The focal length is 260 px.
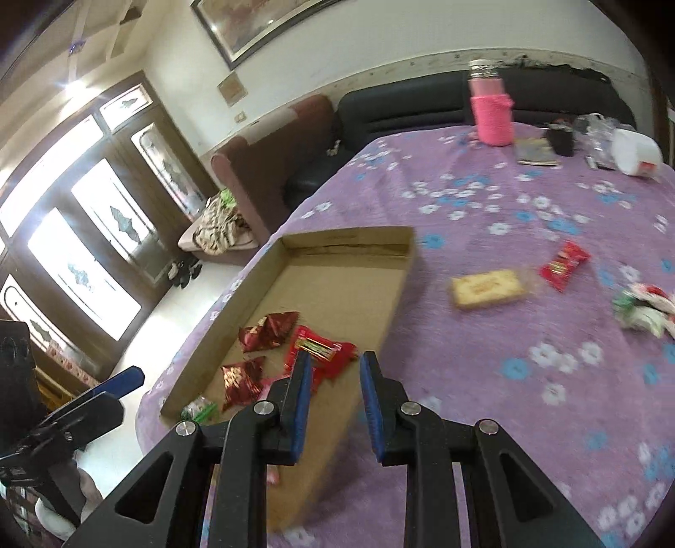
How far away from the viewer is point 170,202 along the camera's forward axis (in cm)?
249.2

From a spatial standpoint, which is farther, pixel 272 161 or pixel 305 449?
pixel 272 161

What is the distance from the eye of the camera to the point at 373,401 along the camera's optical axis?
86 mm

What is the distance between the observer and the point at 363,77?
128.8cm

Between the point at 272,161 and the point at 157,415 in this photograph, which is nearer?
the point at 157,415

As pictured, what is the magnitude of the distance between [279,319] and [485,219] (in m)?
0.274

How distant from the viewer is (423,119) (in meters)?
1.141

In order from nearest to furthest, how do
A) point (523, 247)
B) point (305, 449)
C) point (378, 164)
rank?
point (305, 449), point (523, 247), point (378, 164)

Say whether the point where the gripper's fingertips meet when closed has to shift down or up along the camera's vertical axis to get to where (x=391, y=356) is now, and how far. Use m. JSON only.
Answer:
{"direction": "down", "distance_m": 0.021}

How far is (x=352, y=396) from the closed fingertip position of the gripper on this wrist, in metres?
0.093

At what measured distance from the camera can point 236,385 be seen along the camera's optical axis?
0.729 feet

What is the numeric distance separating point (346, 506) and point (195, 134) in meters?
3.513

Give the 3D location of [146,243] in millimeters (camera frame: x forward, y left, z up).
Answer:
(2354, 2133, 543)

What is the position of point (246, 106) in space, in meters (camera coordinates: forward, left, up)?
(1.857, 0.813, 1.727)

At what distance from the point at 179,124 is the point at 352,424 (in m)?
3.646

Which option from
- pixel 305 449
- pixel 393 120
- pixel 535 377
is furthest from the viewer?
pixel 393 120

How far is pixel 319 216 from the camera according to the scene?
426 millimetres

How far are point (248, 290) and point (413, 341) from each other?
0.223m

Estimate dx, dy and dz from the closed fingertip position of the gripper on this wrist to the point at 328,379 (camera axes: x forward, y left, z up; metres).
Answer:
(0.097, 0.006, -0.043)

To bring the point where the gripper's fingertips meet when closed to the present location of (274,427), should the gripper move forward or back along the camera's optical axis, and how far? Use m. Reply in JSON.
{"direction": "back", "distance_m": 0.058}

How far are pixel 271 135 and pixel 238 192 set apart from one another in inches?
14.81

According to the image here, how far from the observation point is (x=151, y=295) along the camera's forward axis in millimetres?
2465

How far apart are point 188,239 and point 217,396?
7.622 ft

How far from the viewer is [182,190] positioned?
2592 mm

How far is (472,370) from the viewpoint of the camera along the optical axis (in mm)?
179

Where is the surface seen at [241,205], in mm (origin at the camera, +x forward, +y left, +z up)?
(1347, 521, 487)
